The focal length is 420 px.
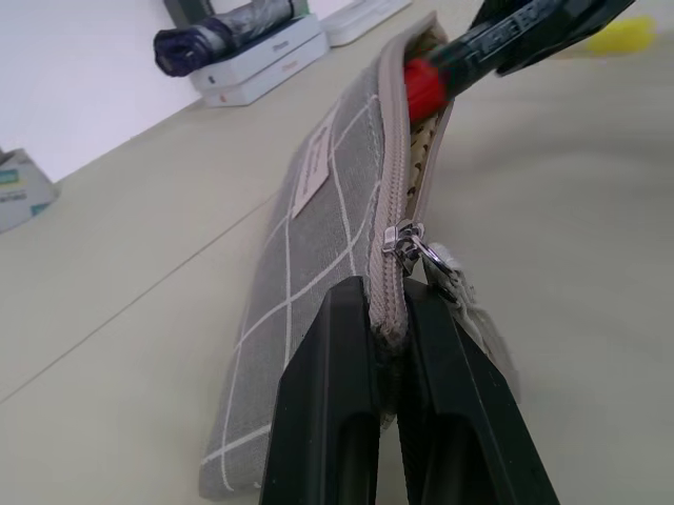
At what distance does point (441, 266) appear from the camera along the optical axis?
77 mm

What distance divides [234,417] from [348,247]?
7.6 centimetres

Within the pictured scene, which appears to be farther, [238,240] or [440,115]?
[238,240]

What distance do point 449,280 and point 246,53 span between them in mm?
518

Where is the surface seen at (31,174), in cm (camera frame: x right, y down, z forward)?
(-33.9, -9.0, 45.3)

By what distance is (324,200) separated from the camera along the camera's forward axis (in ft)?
0.521

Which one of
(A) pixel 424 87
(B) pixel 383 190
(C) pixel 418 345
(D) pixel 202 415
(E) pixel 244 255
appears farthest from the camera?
(E) pixel 244 255

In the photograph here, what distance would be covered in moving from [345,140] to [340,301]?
0.098 m

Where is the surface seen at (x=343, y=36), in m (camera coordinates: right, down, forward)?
(0.009, -0.314, 0.590)

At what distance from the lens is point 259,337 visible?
6.35 inches

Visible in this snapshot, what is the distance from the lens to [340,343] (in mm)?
66

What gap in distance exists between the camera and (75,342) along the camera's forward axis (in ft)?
0.799

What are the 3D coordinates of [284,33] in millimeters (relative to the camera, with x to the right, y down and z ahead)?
(-70, -295, 545)

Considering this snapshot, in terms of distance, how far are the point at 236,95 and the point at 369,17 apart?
0.822 ft

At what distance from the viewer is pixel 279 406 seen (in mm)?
63

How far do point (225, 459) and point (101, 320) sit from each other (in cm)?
15.9

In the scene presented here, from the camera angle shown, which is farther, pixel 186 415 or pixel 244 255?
pixel 244 255

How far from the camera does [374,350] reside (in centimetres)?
7.3

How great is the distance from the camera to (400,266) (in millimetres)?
80

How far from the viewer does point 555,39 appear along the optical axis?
0.154 meters

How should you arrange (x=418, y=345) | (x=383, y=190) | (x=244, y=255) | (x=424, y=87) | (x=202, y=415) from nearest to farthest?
(x=418, y=345) → (x=383, y=190) → (x=424, y=87) → (x=202, y=415) → (x=244, y=255)

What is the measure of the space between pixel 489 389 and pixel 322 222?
10.0 centimetres
